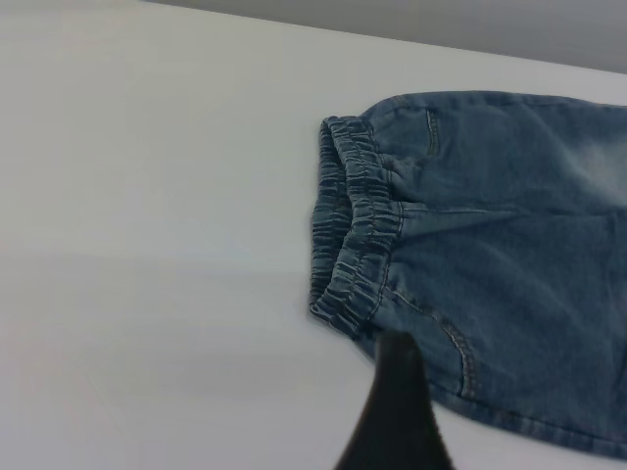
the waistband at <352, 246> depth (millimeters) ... 502
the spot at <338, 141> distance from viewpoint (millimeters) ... 589
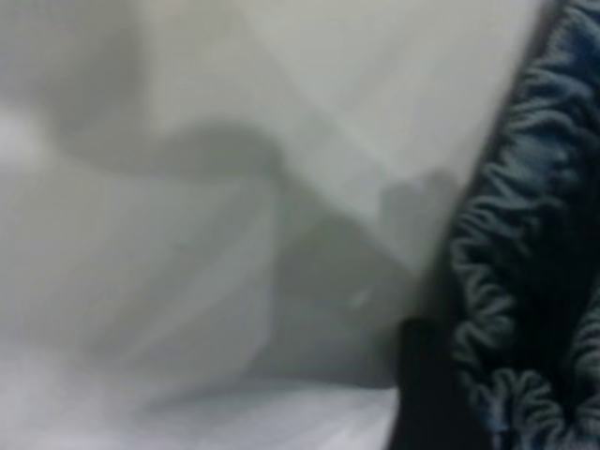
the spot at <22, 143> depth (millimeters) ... 85
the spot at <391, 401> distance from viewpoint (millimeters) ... 151
